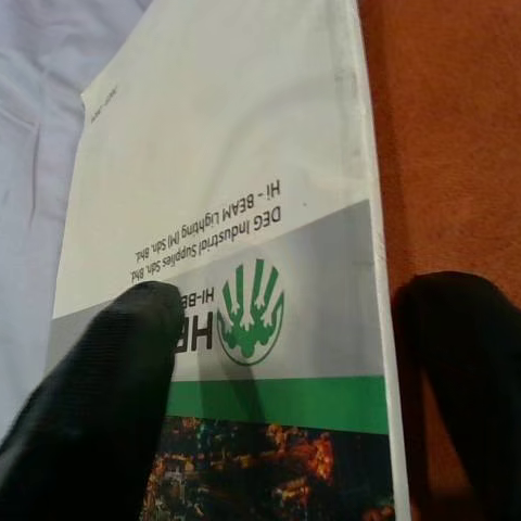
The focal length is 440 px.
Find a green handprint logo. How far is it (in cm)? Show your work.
Location: (251, 303)
Opposite edges: (243, 364), (257, 260)
Span in the image = sqrt((257 - 243)^2 + (364 - 260)^2) = 105 px
True span ≈ 2.6 cm
Depth = focal length * true span / span in the image = 440 * 2.6 / 105 = 10.9 cm
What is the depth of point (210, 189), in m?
0.135
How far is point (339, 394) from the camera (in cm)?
8.7
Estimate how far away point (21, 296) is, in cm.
23.2
